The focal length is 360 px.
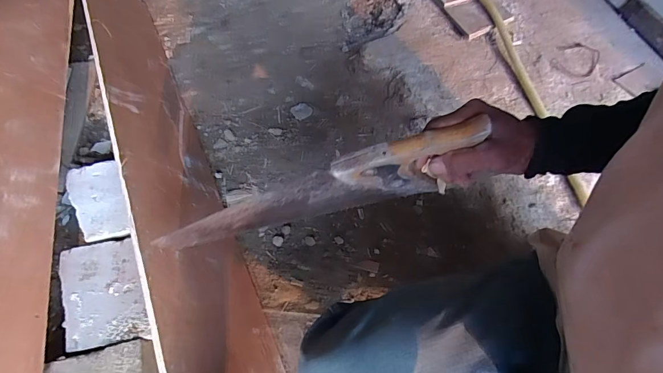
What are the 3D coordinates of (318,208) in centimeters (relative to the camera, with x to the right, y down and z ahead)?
(-1.7, 3.0, 49.2)

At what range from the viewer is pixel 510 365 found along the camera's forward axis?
37.2cm

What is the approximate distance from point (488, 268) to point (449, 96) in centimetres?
42.6

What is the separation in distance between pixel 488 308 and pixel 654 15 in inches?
43.46

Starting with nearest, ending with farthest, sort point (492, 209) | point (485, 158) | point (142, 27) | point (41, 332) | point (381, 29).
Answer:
point (485, 158), point (41, 332), point (492, 209), point (381, 29), point (142, 27)

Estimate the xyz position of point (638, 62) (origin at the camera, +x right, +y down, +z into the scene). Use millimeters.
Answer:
(801, -324, 942)

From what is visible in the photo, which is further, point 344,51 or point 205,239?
point 344,51

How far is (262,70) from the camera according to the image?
1086 mm

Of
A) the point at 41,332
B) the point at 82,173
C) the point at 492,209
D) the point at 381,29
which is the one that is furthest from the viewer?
the point at 381,29

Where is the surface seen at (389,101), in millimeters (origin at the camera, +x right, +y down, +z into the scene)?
(151, -221, 935)

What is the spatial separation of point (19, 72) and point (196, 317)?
0.71 meters

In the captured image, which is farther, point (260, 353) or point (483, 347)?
point (260, 353)

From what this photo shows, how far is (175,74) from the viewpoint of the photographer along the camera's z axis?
112.0 centimetres

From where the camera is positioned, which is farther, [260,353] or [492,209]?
[492,209]

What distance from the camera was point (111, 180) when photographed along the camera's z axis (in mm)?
815

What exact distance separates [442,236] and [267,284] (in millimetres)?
383

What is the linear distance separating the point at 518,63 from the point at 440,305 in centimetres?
79.1

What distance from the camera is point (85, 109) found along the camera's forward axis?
3.614 ft

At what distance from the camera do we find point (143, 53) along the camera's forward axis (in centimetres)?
105.8

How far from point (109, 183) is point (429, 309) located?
74.7 cm

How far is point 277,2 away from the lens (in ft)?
4.14

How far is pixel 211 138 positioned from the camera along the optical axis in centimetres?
99.1

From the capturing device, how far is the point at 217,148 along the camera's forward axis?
3.193 feet
